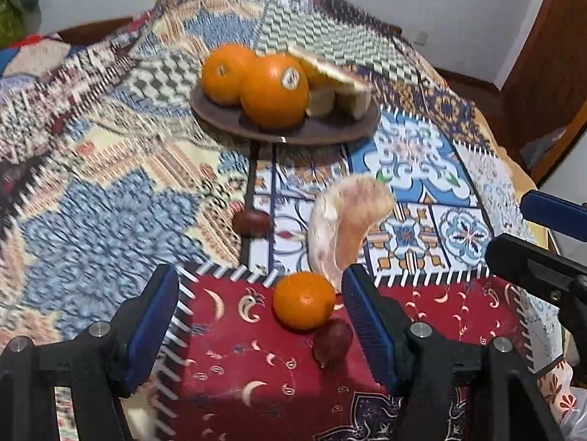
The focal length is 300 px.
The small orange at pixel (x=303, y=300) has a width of 34 millimeters.
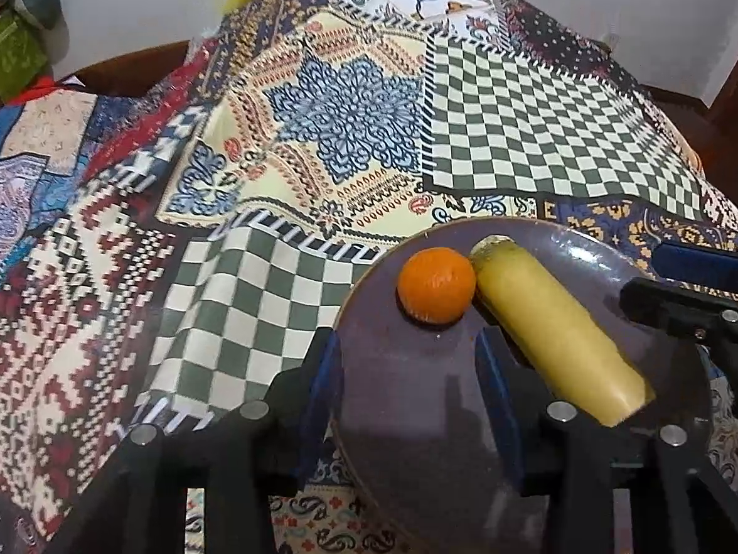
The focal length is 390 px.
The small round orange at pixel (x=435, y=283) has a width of 37 millimeters.
